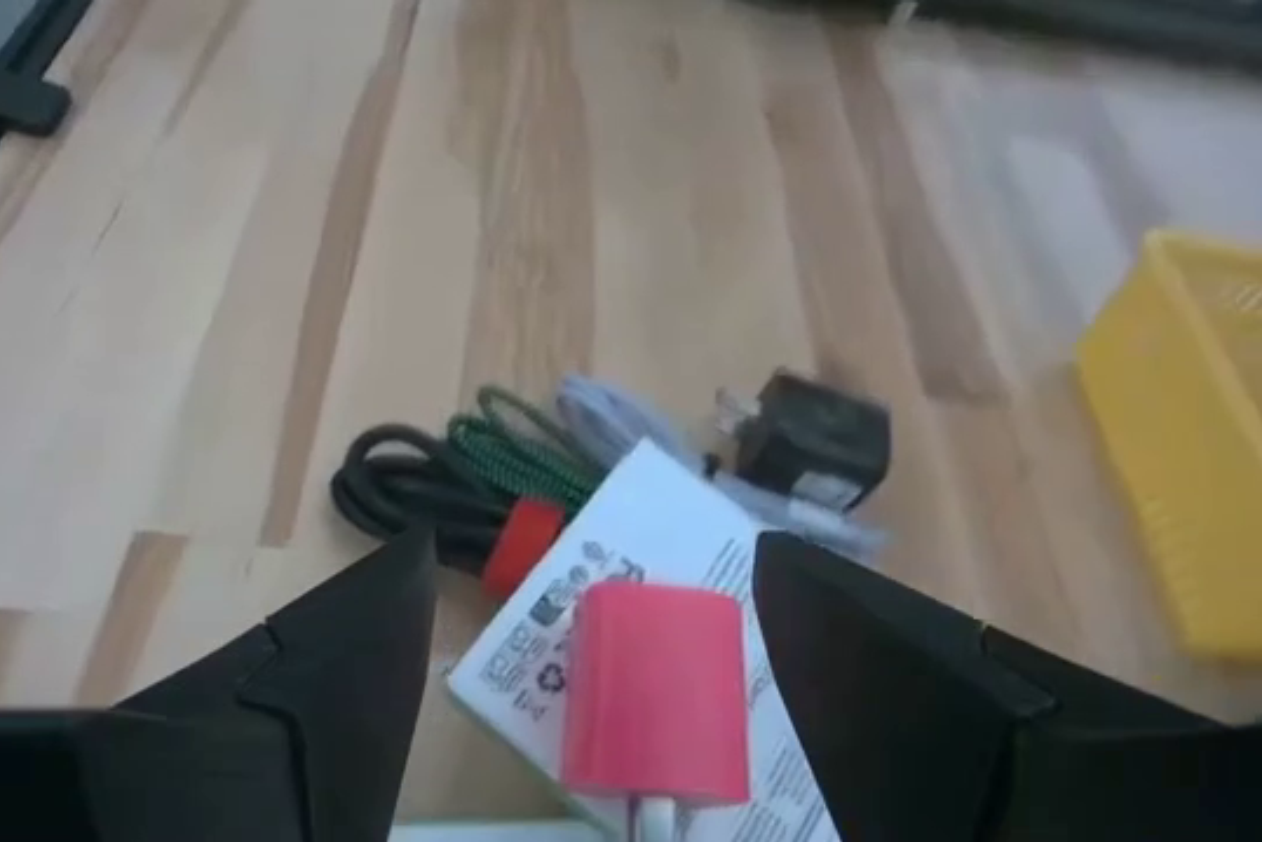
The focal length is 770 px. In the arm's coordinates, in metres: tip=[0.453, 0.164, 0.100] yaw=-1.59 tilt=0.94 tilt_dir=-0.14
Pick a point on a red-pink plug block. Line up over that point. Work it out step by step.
Red-pink plug block: pixel (655, 711)
Where the gripper would land: (522, 685)
Error right in the image ≈ 0.020 m
Error up in the image ≈ -0.012 m
Image right, in the arm's axes = (cos(yaw), sin(yaw)) = (cos(-1.59), sin(-1.59)) = (-0.019, -1.000)
Image up, in the arm's axes = (-sin(yaw), cos(yaw)) = (1.000, -0.019)
Move = error right × image right + error up × image up = 0.020 × (-0.019, -1.000) + (-0.012) × (1.000, -0.019) = (-0.012, -0.020) m
New position = tip + move = (0.453, 0.164) + (-0.012, -0.020) = (0.441, 0.144) m
Distance to move = √((-0.012)² + (-0.020)²) = 0.023 m
Already lined up (within 0.02 m)? 0.023 ≥ 0.02, so no
